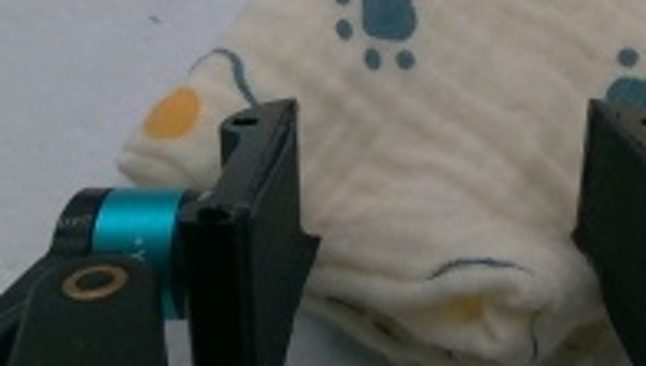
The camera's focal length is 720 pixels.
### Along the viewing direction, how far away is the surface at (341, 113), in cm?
~10.8 centimeters.

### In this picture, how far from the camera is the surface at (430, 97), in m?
~0.110 meters.

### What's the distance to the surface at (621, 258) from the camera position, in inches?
~3.3 inches.

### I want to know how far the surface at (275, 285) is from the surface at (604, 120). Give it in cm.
~4.6 centimeters.

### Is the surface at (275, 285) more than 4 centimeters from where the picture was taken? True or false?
True.

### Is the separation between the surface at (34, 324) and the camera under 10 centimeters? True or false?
True.

